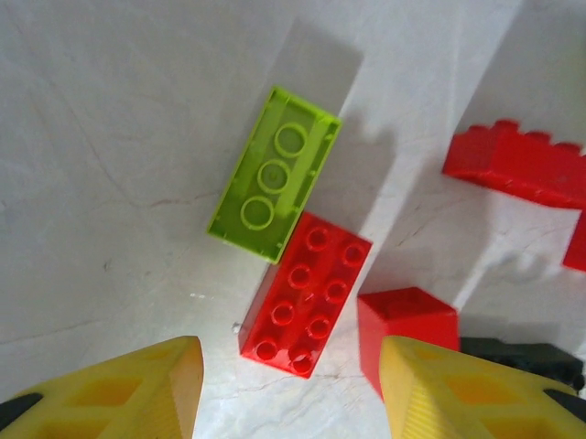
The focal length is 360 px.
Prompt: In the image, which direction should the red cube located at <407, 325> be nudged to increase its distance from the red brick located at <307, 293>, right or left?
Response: right

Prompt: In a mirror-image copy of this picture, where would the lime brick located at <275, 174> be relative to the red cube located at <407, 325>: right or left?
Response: right

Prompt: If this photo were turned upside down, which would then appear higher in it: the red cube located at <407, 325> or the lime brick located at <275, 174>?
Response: the red cube

